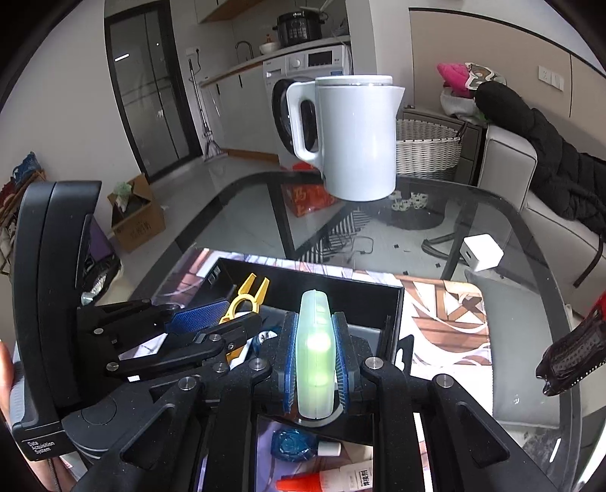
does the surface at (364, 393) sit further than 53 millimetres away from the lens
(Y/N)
Y
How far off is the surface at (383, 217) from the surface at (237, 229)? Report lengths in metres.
0.250 metres
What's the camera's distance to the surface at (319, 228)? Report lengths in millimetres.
362 millimetres
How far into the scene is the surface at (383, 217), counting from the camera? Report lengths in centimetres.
36.3 centimetres
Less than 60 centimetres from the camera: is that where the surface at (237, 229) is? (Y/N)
Y
